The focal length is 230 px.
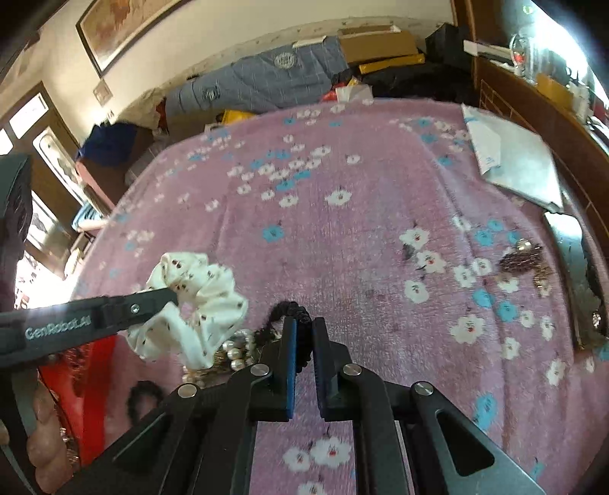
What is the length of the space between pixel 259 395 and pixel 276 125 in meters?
0.432

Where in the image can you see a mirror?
[579,274]

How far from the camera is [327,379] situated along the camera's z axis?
74 millimetres

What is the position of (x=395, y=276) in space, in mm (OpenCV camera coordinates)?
(74, 10, 172)

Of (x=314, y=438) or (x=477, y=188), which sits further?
(x=477, y=188)

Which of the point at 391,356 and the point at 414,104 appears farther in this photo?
the point at 414,104

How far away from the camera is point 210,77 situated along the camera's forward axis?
113.8 cm

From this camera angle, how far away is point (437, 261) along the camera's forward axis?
0.549ft

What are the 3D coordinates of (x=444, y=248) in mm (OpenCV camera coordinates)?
(121, -12, 171)

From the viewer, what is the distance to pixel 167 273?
0.145 m

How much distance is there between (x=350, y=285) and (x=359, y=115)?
0.304 metres

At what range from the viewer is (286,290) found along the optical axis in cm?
19.1

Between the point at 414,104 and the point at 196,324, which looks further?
the point at 414,104

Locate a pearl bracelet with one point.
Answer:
(234, 352)

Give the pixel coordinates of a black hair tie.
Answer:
[284, 310]

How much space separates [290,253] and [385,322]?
0.102 meters

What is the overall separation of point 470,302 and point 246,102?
1.532m

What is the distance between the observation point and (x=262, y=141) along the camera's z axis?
355 millimetres

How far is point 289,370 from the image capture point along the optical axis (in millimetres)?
78

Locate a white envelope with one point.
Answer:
(514, 164)

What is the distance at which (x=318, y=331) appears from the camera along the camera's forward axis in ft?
0.340
